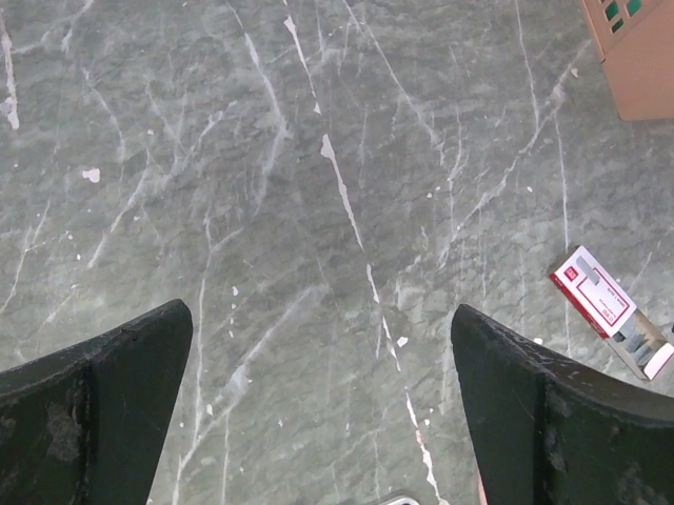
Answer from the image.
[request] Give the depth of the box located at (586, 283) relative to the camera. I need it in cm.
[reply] 36.5
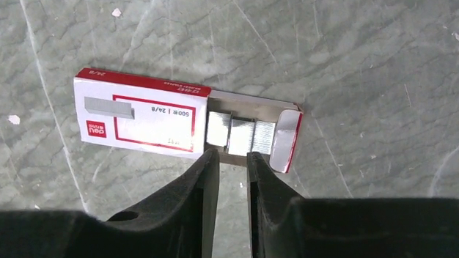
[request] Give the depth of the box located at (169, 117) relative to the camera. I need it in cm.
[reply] 16.2
